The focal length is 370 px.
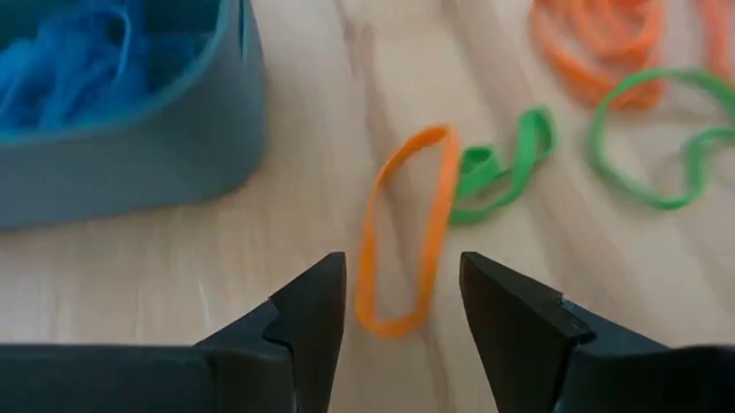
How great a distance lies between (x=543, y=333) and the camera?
0.07 metres

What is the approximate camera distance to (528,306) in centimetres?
7.2

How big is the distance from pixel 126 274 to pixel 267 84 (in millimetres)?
94

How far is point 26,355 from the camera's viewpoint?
0.115ft

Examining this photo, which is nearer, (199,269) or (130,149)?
(130,149)

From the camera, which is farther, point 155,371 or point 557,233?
point 557,233

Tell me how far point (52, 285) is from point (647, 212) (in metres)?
0.21

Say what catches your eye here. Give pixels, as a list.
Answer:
- orange band [404,231]
- green band [494,172]

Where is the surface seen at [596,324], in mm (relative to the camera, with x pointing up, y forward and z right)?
(-20, 65, 40)

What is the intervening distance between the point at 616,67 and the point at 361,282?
13.3 cm

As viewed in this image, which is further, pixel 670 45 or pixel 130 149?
pixel 670 45

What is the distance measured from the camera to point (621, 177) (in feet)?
0.43

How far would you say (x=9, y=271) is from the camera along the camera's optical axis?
137mm

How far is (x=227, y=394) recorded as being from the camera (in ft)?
0.12

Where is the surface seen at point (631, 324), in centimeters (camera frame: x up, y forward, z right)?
(-3.5, 11.2, 7.9)

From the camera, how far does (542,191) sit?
0.431ft

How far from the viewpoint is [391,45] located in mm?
165

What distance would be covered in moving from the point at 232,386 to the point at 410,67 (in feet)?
0.48
